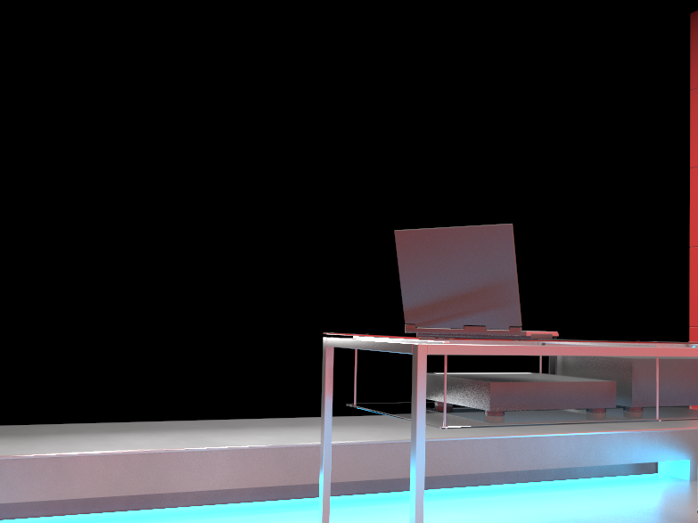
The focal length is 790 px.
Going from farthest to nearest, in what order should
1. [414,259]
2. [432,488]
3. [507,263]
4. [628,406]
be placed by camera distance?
[432,488]
[628,406]
[414,259]
[507,263]

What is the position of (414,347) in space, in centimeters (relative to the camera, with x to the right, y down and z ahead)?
(15, 20, 185)

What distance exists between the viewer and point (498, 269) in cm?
201

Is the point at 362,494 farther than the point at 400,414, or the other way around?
the point at 362,494

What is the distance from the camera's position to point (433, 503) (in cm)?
317

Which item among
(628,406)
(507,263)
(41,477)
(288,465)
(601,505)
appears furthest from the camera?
(601,505)

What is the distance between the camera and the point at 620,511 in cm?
314

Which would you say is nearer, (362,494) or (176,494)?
(176,494)

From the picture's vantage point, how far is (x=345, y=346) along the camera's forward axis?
7.17 ft

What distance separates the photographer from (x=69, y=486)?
8.61 feet

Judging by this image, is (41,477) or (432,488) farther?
(432,488)

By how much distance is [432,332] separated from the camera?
7.04ft

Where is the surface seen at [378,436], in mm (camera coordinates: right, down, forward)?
(123, 732, 3294)

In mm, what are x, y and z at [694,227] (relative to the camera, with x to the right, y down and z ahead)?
(2159, -209, 5020)

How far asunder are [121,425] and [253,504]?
740 mm

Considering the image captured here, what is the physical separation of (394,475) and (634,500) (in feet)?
3.47

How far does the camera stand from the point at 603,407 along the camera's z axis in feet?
7.41

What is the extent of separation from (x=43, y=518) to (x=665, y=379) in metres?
2.13

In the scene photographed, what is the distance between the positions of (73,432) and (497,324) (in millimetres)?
1928

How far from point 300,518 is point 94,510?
76cm

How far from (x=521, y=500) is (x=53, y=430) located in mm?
1956

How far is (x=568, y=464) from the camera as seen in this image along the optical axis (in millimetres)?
3536

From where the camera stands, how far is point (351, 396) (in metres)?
3.98
